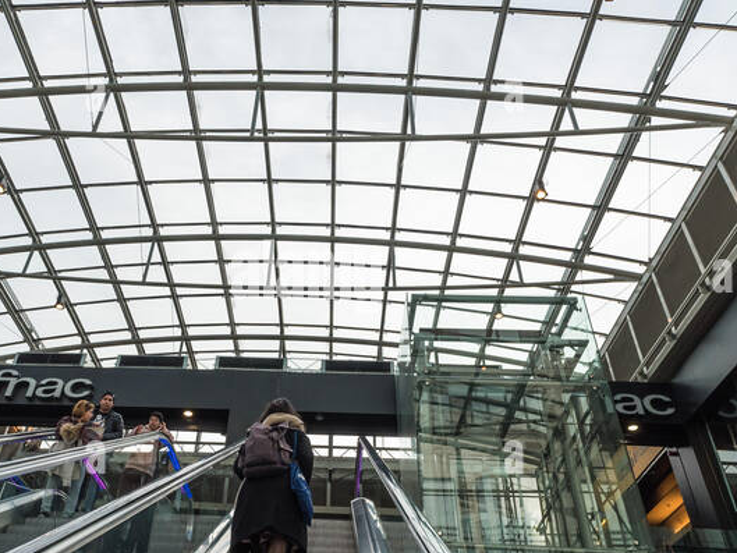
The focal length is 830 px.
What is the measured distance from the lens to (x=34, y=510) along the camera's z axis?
12.5 ft

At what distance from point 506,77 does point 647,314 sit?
195 inches

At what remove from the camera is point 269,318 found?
900 inches

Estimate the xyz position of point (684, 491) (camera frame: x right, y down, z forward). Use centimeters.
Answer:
(532, 370, 1424)

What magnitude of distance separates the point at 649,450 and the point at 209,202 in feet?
35.1

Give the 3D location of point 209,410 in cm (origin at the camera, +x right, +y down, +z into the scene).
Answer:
(-307, 258, 1539)

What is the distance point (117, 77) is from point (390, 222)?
22.4 feet

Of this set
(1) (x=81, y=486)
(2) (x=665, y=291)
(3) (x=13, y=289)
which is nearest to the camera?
(1) (x=81, y=486)

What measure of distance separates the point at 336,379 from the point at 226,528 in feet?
25.9

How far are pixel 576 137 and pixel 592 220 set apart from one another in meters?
2.42

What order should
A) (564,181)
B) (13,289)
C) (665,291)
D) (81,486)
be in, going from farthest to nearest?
(13,289) > (564,181) > (665,291) > (81,486)

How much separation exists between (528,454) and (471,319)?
2218mm

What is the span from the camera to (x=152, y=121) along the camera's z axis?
16546 millimetres

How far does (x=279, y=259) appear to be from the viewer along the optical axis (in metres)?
20.6

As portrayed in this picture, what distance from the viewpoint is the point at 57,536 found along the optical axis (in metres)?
3.36

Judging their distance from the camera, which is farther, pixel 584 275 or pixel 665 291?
pixel 584 275

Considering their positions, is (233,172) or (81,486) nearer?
(81,486)

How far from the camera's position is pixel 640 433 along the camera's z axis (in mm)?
13953

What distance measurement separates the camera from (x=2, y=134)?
1573 centimetres

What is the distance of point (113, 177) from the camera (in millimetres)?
17664

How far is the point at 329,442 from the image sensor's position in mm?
24043

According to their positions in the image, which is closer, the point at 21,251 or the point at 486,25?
the point at 486,25

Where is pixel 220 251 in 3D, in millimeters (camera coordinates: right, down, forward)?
(-3686, -556, 20154)
